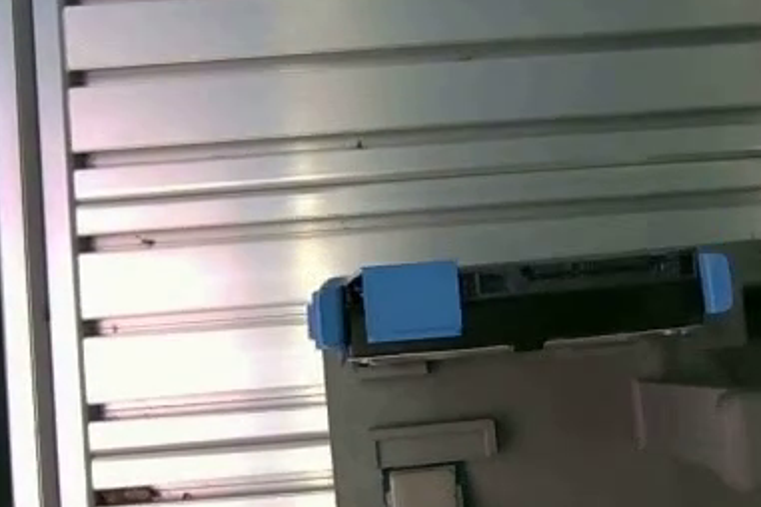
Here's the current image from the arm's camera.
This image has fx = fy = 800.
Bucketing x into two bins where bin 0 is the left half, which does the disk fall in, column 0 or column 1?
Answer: column 1
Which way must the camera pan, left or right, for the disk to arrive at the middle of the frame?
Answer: right
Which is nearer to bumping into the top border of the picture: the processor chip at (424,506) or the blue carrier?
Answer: the blue carrier
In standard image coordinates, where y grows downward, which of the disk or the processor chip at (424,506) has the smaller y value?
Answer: the disk
